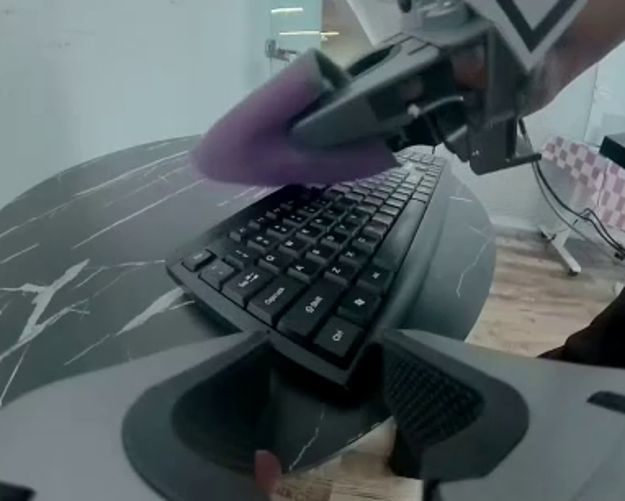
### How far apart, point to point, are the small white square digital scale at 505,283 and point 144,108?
I can't see the small white square digital scale here.

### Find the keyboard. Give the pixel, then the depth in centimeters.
308,259, 15.4 cm

